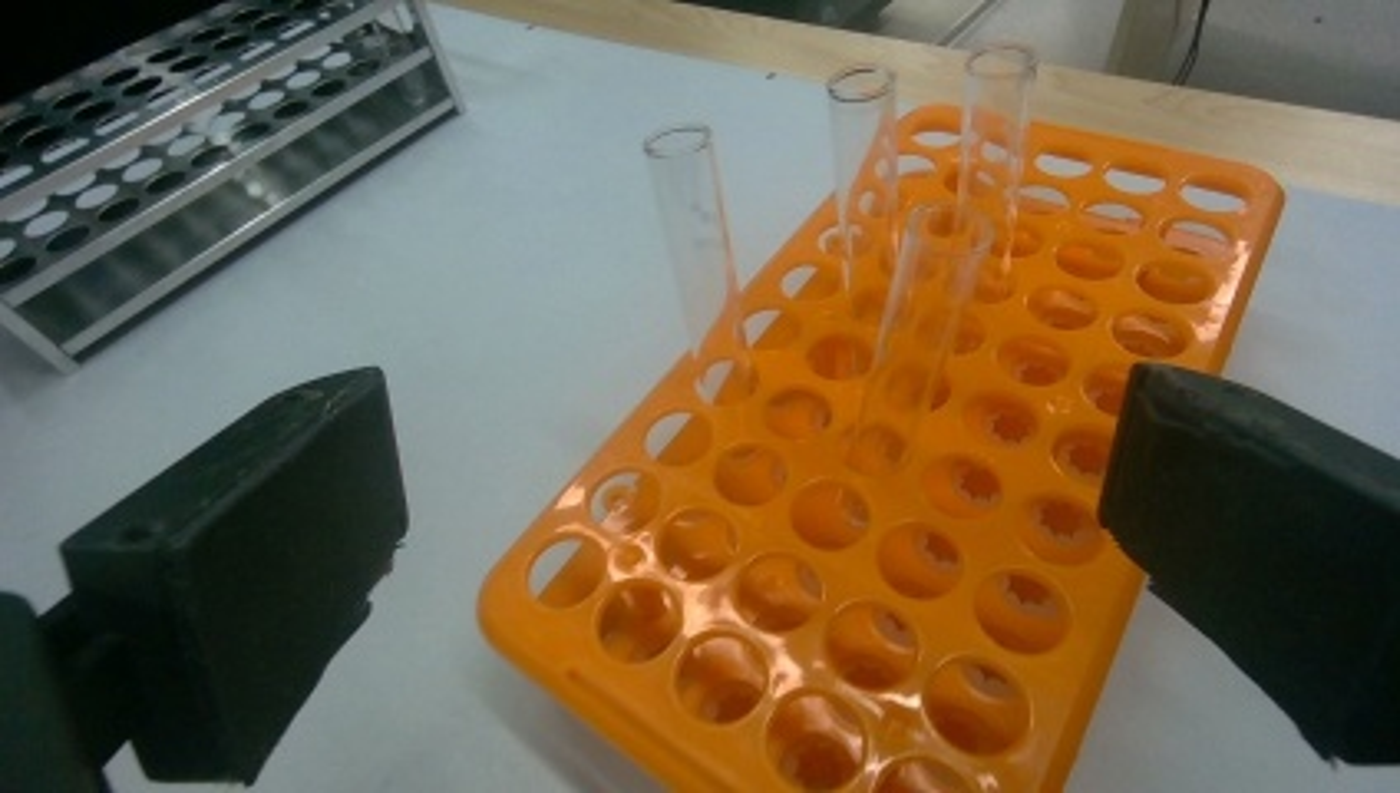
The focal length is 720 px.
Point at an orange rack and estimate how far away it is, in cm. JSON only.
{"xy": [813, 626], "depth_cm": 15.1}
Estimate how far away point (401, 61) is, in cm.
38.5
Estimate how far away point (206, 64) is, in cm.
34.0
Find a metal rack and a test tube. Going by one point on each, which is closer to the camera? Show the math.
Metal rack: pixel (166, 150), depth ≈ 33.4 cm
Test tube: pixel (863, 84), depth ≈ 16.1 cm
Comparison: 16.1 < 33.4
Closer: test tube
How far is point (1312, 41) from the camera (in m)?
1.54
